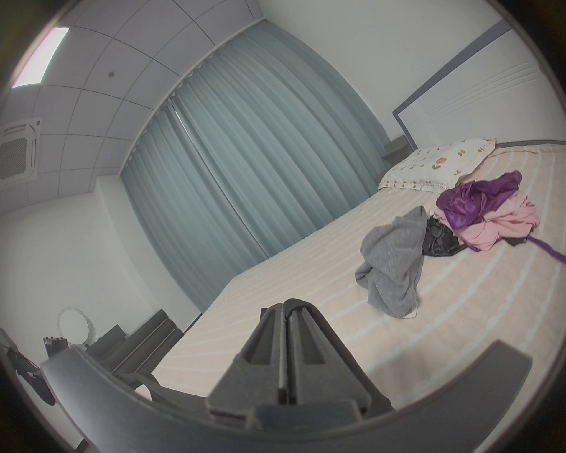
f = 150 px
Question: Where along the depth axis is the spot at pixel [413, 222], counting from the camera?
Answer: I'd estimate 0.31 m.

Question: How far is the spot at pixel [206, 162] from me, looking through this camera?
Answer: Depth: 1.50 m.

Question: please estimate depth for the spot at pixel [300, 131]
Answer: Depth: 1.28 m.

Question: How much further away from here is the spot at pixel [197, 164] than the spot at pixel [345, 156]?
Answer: 0.24 m, approximately.

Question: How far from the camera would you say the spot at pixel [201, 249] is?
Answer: About 1.77 m.

